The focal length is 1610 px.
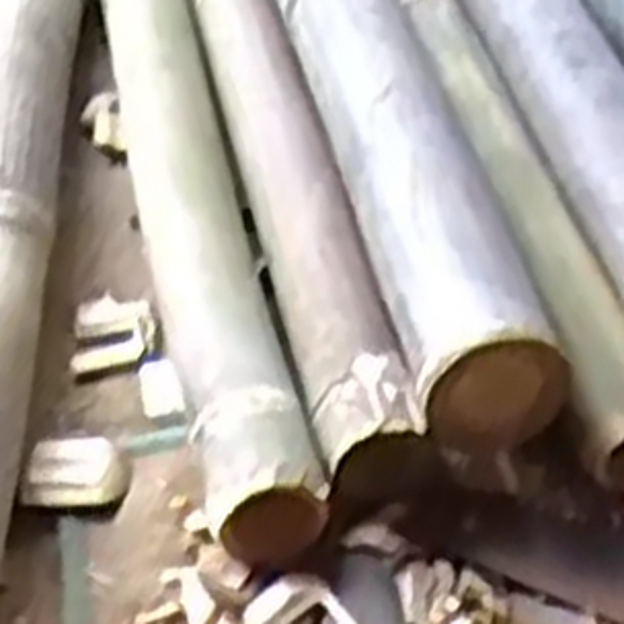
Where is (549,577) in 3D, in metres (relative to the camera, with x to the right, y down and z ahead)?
(0.115, 0.128, 0.773)

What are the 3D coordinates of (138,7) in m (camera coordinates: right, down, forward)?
(-0.119, -0.210, 1.109)

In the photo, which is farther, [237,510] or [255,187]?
[255,187]

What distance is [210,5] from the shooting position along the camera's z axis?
3.629 ft

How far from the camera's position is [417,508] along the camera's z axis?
805 millimetres

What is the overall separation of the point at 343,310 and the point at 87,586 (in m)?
0.20

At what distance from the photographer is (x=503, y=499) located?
801 mm

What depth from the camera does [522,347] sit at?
76.9 cm

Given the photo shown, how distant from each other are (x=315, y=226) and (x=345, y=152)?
0.05m

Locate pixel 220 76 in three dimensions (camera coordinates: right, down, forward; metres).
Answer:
(-0.060, -0.153, 1.050)

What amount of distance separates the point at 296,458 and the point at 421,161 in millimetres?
185

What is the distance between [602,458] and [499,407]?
0.06 m

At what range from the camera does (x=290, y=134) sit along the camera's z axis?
3.198 feet

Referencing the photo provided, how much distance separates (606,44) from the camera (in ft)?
3.29

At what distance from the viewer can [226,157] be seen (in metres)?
1.00

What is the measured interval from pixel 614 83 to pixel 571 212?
0.11 m

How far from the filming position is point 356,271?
883 mm

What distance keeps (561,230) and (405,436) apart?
0.571ft

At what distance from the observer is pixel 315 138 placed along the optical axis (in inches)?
37.83

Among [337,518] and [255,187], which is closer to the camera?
[337,518]
